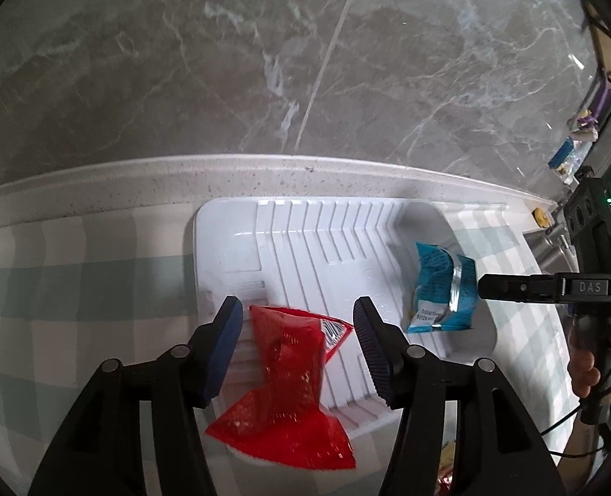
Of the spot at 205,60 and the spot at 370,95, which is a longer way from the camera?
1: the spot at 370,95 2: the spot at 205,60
1
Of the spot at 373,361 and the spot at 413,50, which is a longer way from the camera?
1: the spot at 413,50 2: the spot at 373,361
1
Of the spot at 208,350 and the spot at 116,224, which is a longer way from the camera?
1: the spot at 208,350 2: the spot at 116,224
2
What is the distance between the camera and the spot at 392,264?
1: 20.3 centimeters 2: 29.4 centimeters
2
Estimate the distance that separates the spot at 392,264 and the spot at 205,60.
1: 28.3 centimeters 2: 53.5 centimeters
1
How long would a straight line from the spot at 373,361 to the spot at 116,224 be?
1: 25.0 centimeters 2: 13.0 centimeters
1
